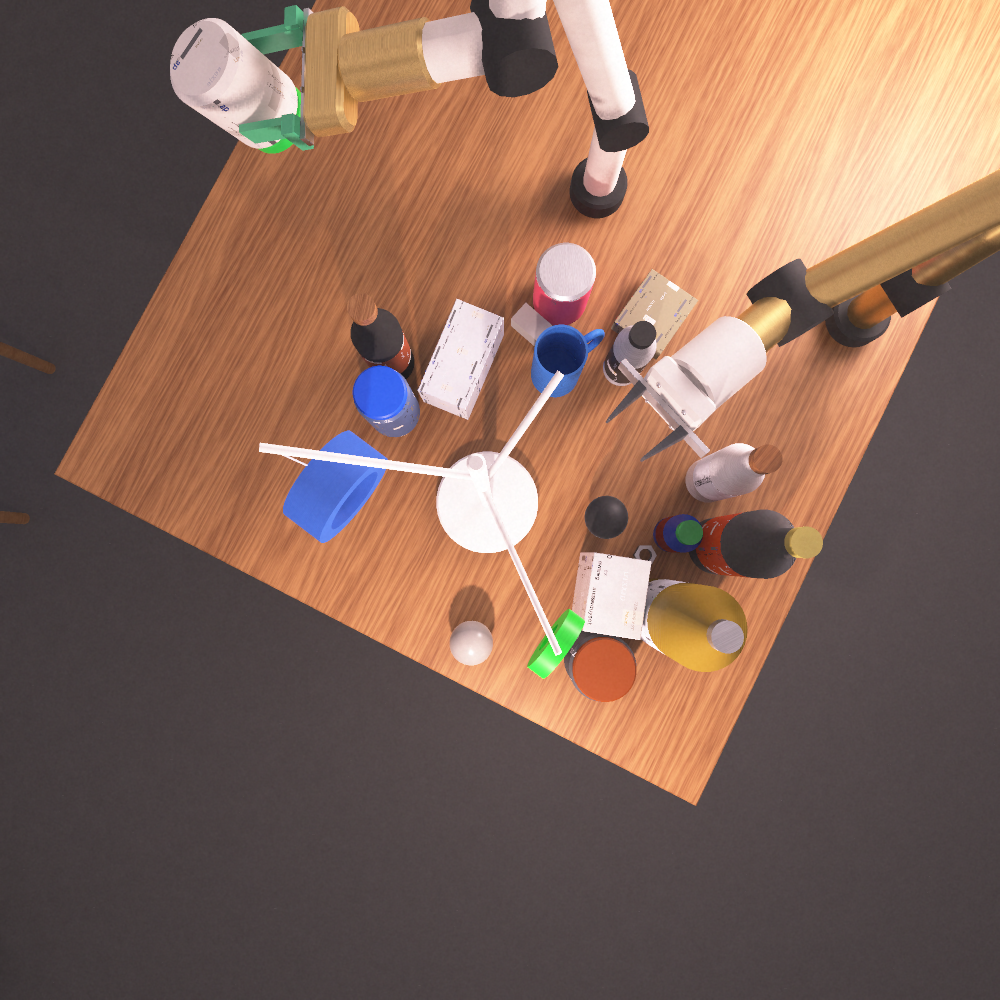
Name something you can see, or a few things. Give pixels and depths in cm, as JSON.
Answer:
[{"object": "can", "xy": [563, 283], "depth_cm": 92.0}, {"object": "ball", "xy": [606, 517], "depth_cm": 95.3}]

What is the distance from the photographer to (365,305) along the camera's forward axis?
0.795m

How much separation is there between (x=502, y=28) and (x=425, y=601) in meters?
0.665

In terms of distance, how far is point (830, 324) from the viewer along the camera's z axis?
101.1cm

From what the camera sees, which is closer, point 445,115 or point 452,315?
point 452,315

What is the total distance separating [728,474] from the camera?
85.2cm

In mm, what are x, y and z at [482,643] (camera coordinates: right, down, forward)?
(-22, 181, 946)

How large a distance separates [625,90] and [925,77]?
1.848 ft

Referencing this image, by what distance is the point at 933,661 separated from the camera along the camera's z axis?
182.3 cm

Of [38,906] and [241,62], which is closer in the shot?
[241,62]

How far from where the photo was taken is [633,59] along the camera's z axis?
1056mm

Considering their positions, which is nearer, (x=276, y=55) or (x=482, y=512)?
(x=482, y=512)

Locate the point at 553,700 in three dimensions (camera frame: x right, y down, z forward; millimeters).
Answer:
(71, 266, 992)

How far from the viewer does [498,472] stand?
3.281 ft

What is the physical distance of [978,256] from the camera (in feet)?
2.601

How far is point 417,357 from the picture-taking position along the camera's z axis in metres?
1.026

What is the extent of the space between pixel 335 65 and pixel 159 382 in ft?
1.808

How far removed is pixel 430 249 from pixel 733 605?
628 mm
